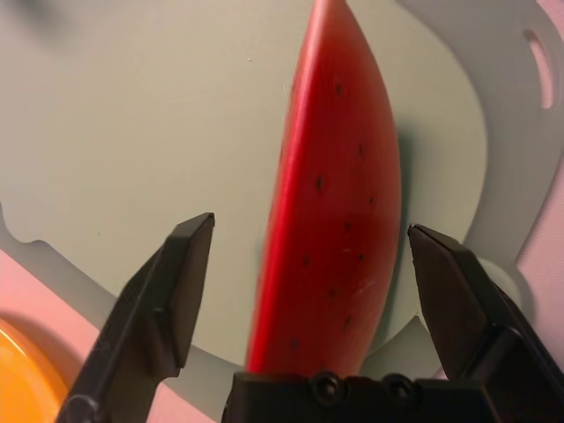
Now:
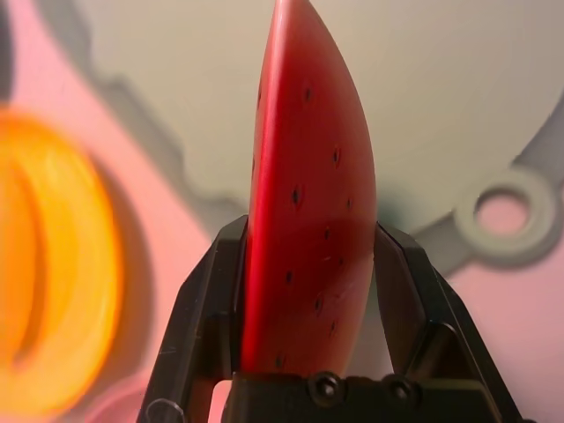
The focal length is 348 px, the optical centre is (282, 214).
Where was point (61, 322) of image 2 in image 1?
out of view
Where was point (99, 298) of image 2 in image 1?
out of view
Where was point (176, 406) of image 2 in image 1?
on the gripper
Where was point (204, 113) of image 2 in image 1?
[138, 250]
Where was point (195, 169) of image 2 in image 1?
hidden
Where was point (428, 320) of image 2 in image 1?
on the gripper
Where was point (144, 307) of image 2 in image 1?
out of view
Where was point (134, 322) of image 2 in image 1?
out of view
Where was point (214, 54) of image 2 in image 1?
[133, 188]
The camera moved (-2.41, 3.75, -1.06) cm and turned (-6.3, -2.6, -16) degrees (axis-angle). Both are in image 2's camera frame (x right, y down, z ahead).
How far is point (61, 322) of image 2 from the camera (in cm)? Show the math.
In image 1: out of view, so can't triangulate
Depth ≈ 24.6 cm
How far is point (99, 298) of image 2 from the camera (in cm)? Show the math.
In image 1: out of view, so can't triangulate
Depth ≈ 23.1 cm
